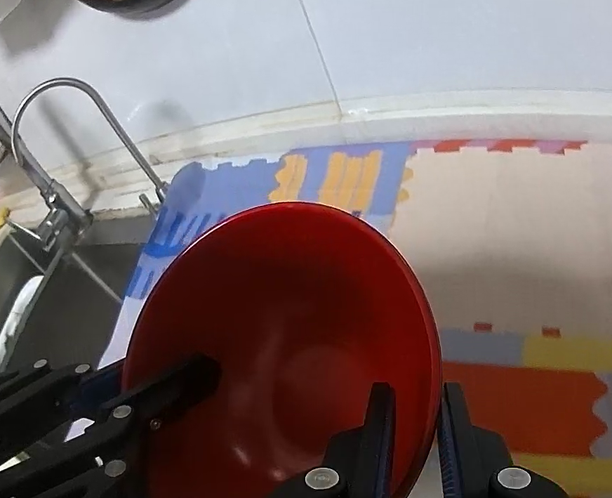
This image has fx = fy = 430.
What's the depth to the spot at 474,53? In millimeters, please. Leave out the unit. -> 342
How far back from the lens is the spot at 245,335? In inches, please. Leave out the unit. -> 7
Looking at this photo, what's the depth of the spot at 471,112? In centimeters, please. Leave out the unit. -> 38
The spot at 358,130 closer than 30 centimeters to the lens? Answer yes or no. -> no
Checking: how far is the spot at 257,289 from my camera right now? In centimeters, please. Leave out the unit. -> 17
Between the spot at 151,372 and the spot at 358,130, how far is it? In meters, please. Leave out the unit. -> 0.35
